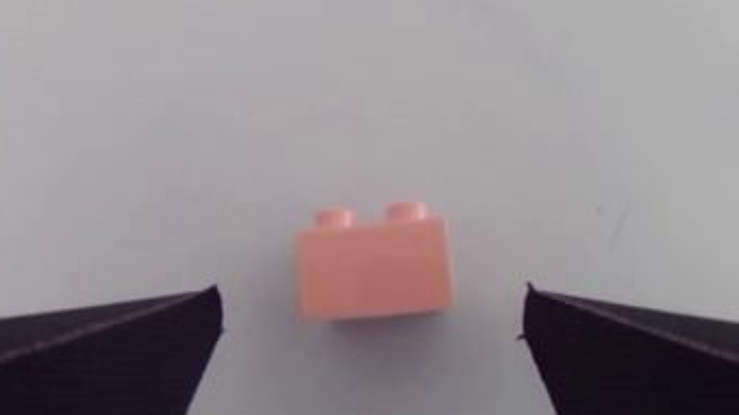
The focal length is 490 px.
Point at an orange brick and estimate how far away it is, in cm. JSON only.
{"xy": [377, 263], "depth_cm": 9.9}
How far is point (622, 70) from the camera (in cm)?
13.8
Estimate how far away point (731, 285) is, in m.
0.117
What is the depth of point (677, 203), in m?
0.126
